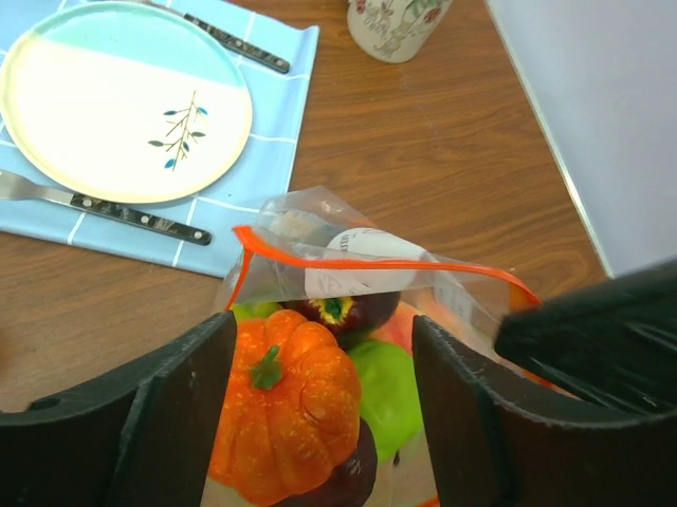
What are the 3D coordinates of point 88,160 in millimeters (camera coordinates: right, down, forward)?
(-223, -84, 353)

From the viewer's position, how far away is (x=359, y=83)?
0.486 m

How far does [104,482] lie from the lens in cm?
6.6

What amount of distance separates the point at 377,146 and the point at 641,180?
35.8cm

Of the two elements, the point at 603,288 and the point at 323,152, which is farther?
the point at 323,152

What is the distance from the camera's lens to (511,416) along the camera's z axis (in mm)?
64

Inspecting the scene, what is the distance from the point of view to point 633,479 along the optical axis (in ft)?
0.139

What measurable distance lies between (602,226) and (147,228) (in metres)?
0.585

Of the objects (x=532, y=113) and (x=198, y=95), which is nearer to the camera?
(x=198, y=95)

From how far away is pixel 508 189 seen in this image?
0.524m

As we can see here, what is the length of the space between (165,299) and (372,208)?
0.227 meters

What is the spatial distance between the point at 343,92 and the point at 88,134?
265 mm

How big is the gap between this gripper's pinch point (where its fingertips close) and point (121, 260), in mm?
277

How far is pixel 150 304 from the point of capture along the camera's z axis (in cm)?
35.3

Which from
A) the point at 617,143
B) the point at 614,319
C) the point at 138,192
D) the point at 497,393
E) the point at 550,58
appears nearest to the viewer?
the point at 497,393

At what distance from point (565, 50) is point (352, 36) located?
12.46 inches

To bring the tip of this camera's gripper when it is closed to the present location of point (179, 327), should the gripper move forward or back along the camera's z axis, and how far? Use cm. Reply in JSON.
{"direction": "forward", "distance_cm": 20.7}

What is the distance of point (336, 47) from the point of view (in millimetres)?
489

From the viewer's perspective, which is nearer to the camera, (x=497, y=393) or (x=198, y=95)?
(x=497, y=393)

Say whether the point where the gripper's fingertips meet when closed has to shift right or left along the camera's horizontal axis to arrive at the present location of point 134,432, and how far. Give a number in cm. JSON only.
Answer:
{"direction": "left", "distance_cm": 3.1}

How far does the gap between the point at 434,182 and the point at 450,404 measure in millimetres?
417

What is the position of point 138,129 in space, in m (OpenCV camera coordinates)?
(-0.190, -0.117, 0.376)

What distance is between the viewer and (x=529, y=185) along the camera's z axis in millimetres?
538

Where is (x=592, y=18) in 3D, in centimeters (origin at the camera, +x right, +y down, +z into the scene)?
(32.8, -31.6, 53.9)

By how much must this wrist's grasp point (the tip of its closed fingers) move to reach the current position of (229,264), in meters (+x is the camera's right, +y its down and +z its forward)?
(-0.098, -0.017, 0.229)

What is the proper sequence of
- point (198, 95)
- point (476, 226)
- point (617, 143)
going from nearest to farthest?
point (198, 95), point (476, 226), point (617, 143)

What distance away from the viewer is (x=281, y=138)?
0.424 metres
